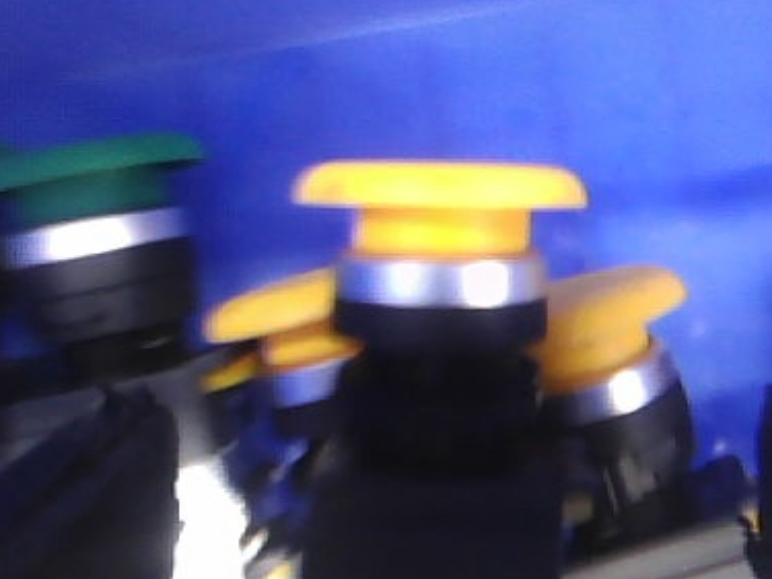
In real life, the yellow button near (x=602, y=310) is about 2 cm long.
